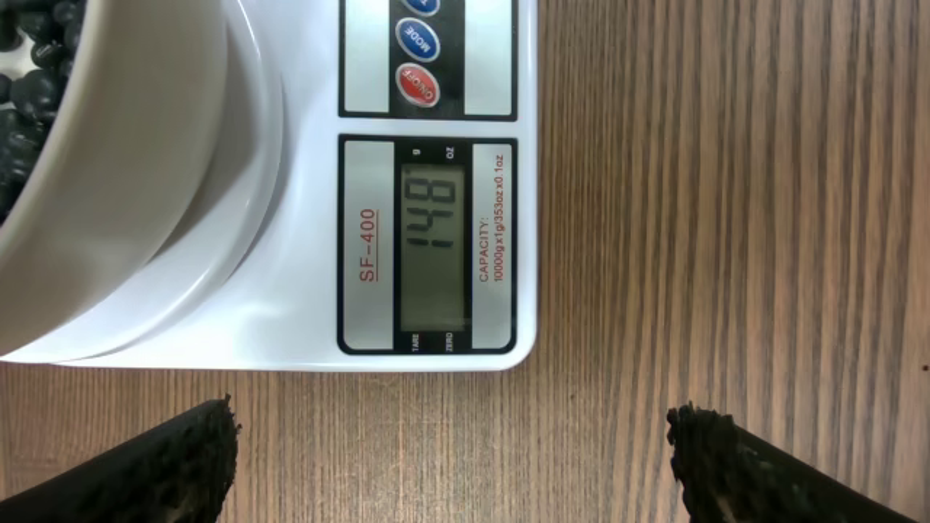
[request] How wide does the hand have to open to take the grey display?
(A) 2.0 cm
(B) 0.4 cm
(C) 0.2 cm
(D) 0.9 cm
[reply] A
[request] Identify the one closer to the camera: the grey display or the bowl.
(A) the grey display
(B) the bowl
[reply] B
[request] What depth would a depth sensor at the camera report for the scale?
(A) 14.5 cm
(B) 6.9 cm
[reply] A
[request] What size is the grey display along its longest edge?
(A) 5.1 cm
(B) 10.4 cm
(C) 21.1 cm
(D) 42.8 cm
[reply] A
